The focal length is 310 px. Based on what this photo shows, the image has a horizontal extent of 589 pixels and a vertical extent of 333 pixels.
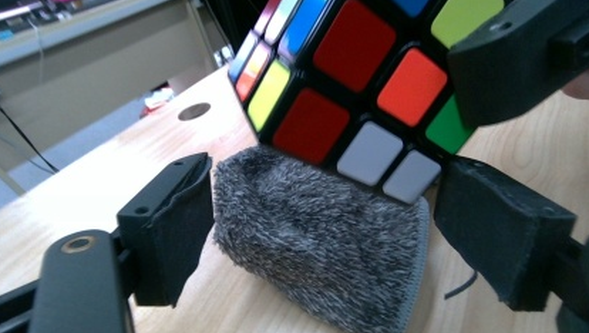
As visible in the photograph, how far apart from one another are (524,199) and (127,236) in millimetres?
104

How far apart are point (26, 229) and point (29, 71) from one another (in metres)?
1.249

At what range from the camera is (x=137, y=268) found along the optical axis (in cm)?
7.7

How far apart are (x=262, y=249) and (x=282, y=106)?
11.0 centimetres

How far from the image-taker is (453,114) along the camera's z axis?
2.81 inches

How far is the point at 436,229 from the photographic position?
204mm

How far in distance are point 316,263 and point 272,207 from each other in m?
0.038

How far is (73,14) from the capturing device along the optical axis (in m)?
1.383

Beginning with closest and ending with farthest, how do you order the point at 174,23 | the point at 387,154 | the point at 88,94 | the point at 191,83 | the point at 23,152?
the point at 387,154
the point at 23,152
the point at 88,94
the point at 174,23
the point at 191,83

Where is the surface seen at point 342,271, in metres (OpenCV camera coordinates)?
(0.023, 0.051, 0.151)

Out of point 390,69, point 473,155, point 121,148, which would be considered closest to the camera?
point 390,69

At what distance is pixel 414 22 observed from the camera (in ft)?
0.195

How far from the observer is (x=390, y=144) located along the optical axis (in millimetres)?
84

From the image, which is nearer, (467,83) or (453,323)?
(467,83)

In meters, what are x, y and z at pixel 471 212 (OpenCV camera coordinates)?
(0.056, 0.015, 0.098)

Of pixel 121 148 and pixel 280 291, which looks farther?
pixel 121 148

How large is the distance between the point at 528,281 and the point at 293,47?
8.4 cm

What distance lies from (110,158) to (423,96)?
0.415 m

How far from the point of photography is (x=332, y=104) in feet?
0.207

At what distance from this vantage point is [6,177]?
4.003ft

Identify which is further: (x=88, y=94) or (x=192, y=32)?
(x=192, y=32)

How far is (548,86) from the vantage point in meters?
0.062

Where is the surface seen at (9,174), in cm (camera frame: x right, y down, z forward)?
(-115.1, 3.2, 123.0)
